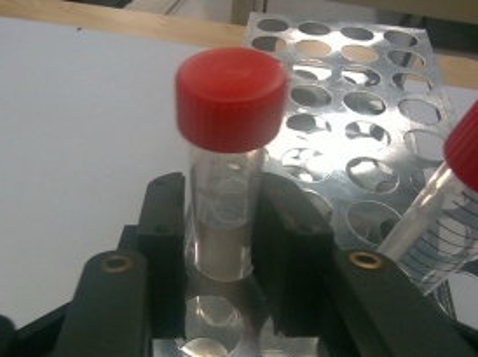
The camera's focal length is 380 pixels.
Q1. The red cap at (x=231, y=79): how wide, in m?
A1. 0.017 meters

